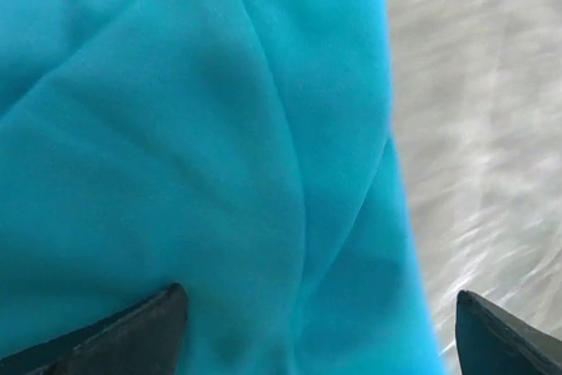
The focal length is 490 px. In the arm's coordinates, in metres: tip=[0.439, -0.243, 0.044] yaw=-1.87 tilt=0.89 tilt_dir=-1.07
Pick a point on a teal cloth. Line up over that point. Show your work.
Teal cloth: pixel (165, 108)
Where the gripper would land: (279, 280)
Gap right in the image ≈ -0.033 m
Gap up in the image ≈ 0.056 m
Image right, in the arm's axes = (cos(yaw), sin(yaw)) = (cos(-1.87), sin(-1.87)) = (-0.295, -0.956)
Image up, in the arm's axes = (-sin(yaw), cos(yaw)) = (0.956, -0.295)
Move = gap right × image right + gap up × image up = -0.033 × (-0.295, -0.956) + 0.056 × (0.956, -0.295) = (0.063, 0.015) m
Target = tip + move = (0.439, -0.243) + (0.063, 0.015) = (0.502, -0.228) m
Length of the move = √(0.063² + 0.015²) = 0.065 m
Lined up before moving (within 0.02 m)? 0.065 ≥ 0.02, so no
